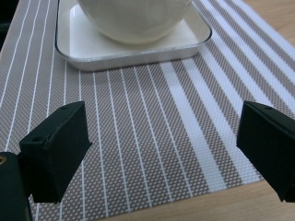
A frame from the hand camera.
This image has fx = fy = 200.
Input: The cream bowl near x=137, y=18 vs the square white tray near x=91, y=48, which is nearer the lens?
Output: The cream bowl.
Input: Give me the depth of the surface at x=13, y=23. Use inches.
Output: 9.3 inches.
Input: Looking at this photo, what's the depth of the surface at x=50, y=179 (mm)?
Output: 69 millimeters.
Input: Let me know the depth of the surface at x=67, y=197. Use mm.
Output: 119 millimeters.
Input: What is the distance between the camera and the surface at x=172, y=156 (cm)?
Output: 13.7 centimeters.
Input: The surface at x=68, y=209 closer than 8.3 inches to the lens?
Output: Yes.
